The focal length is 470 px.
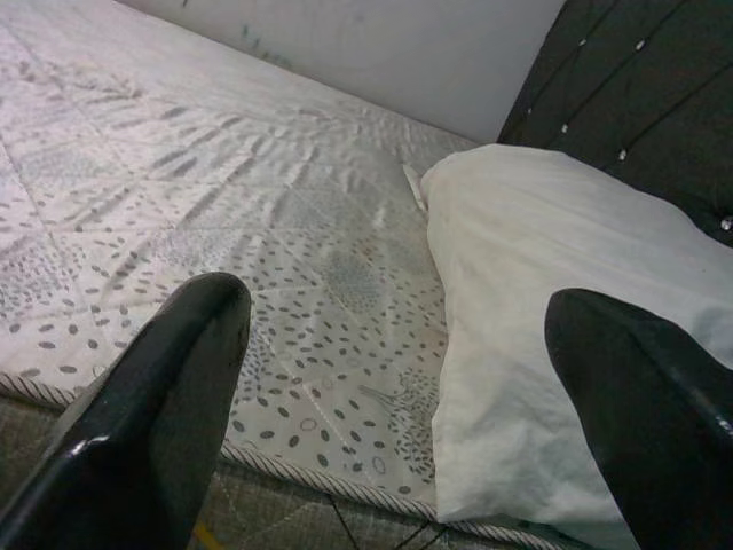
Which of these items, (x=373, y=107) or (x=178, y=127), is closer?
(x=178, y=127)

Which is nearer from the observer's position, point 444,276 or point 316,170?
point 444,276

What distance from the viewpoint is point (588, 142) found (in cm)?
92.3

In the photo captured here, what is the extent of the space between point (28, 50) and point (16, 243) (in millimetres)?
539

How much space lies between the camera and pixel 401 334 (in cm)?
42.9

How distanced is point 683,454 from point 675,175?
2.431 ft

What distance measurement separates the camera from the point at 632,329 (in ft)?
0.250

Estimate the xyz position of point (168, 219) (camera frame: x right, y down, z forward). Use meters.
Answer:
(-0.191, -0.050, 0.433)

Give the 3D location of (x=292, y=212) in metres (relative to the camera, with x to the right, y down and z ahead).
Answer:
(-0.096, -0.072, 0.551)

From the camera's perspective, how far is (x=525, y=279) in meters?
0.336

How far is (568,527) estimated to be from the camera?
0.274m

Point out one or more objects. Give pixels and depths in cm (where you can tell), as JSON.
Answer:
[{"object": "pillow", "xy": [499, 309], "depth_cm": 32.8}, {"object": "pale wall", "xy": [379, 46]}]

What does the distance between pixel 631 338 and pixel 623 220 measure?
36.2 centimetres

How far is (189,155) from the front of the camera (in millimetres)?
582

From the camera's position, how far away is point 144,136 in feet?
1.895

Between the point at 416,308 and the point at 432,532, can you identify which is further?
the point at 416,308

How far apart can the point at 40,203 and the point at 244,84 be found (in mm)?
737

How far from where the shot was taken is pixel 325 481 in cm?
26.6
